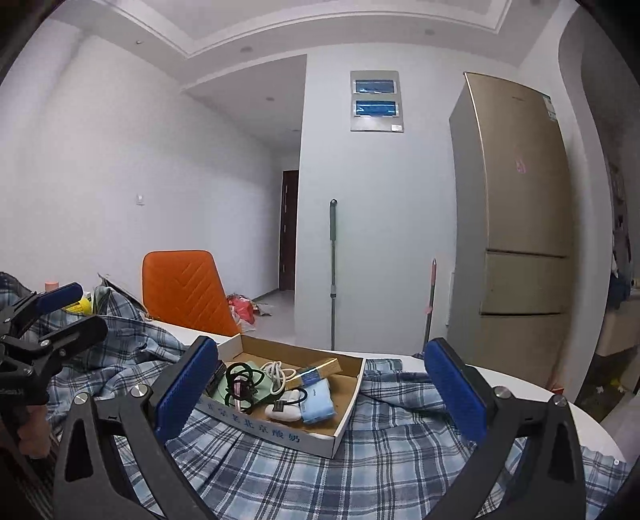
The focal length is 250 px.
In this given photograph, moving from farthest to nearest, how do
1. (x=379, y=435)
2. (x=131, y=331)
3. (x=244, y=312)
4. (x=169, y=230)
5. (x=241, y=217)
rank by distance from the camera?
(x=241, y=217)
(x=244, y=312)
(x=169, y=230)
(x=131, y=331)
(x=379, y=435)

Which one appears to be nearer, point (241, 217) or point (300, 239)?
point (300, 239)

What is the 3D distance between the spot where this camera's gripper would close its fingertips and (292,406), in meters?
0.19

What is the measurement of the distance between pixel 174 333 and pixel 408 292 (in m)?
1.21

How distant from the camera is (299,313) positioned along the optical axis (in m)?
1.53

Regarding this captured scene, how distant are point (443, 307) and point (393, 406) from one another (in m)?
1.18

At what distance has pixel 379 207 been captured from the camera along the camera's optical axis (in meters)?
1.36

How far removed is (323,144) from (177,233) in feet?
5.08

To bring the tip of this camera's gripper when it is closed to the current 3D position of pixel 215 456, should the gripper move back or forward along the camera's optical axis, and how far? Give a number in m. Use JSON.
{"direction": "forward", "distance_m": 0.057}

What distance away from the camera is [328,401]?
273 millimetres

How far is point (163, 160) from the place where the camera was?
1.69 metres

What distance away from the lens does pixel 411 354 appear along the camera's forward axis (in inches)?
54.06

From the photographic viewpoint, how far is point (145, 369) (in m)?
0.30

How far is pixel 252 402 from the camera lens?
284 millimetres

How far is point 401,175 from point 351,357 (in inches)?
48.26

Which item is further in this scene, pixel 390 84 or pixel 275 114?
pixel 275 114

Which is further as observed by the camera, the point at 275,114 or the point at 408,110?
the point at 275,114

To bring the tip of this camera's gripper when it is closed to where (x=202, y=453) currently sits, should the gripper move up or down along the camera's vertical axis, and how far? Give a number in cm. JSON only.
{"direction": "down", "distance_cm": 16.4}

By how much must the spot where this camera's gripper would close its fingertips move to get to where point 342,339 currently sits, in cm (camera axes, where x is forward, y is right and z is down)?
(134.6, 14.7, 40.6)

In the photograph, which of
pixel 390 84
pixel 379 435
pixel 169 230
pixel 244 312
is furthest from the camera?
pixel 244 312

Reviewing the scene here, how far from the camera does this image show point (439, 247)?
128.6 centimetres

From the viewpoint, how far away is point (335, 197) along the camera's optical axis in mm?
1418

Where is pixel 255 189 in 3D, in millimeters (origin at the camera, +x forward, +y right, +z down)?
(3418, -929, -1142)

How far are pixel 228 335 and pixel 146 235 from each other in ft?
4.35

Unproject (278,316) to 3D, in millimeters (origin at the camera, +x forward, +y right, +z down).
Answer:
(3064, -513, 625)

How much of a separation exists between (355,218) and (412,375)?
1.16 meters

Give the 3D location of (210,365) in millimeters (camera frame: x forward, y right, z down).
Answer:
(98, -49, 45)
